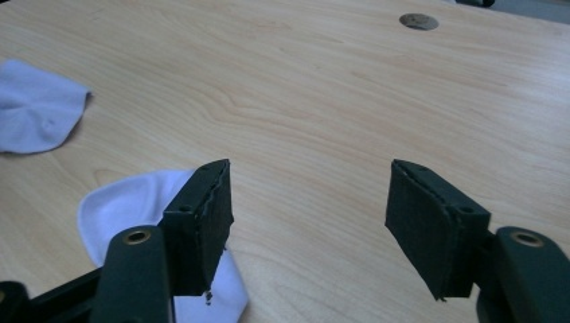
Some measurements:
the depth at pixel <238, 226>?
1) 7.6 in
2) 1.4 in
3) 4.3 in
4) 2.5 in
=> 1) 7.6 in
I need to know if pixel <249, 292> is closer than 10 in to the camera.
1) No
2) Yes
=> 2) Yes
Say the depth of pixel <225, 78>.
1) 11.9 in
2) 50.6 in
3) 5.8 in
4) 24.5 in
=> 1) 11.9 in
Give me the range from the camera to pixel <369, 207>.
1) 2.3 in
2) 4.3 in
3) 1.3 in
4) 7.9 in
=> 4) 7.9 in
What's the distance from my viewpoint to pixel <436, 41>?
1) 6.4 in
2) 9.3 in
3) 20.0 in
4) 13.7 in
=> 4) 13.7 in
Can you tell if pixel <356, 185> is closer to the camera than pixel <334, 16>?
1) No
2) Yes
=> 2) Yes
